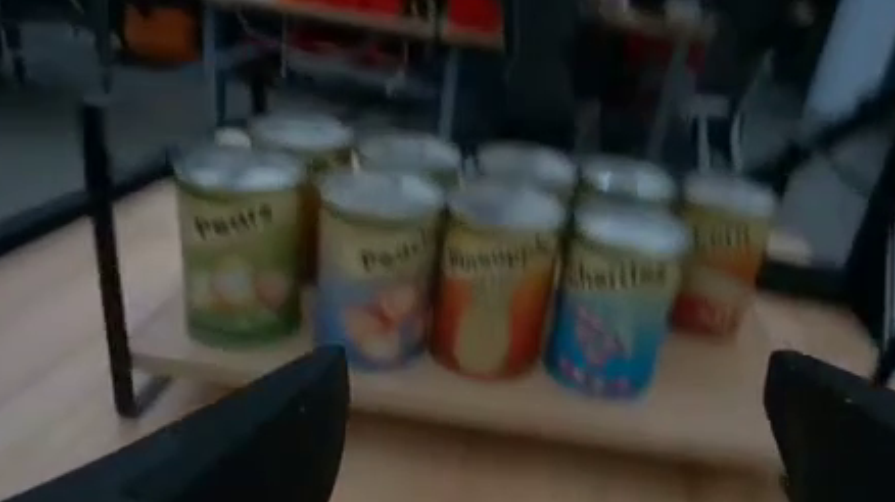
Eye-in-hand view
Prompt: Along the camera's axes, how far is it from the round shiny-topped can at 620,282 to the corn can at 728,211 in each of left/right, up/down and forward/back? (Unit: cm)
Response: Right by 8.2 centimetres / up by 4.5 centimetres / forward by 7.1 centimetres

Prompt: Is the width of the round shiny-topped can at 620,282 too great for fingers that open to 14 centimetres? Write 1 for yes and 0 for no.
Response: 0

